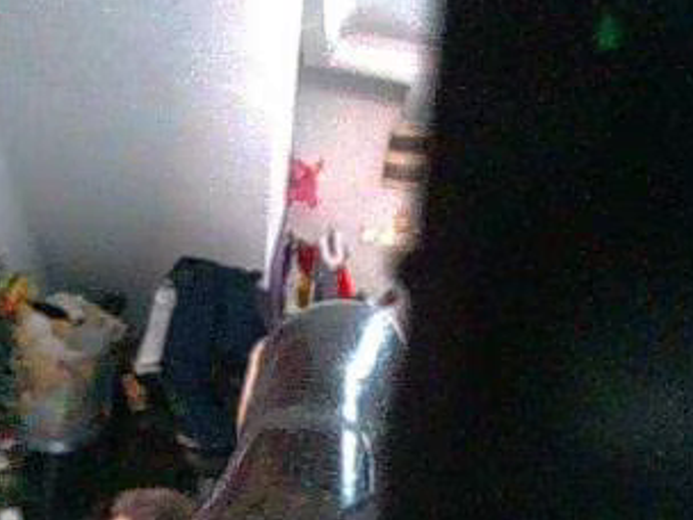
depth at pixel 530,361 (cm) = 5.8
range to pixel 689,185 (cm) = 5.6
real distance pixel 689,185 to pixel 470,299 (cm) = 1.5
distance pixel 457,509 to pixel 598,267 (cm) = 1.8
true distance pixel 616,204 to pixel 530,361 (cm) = 1.1
